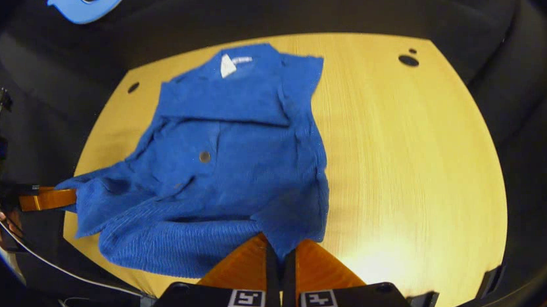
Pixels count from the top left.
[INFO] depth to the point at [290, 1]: 395 mm
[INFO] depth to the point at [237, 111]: 387 mm
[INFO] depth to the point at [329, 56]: 454 mm
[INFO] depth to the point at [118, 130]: 498 mm
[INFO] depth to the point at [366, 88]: 385 mm
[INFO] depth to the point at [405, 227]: 249 mm
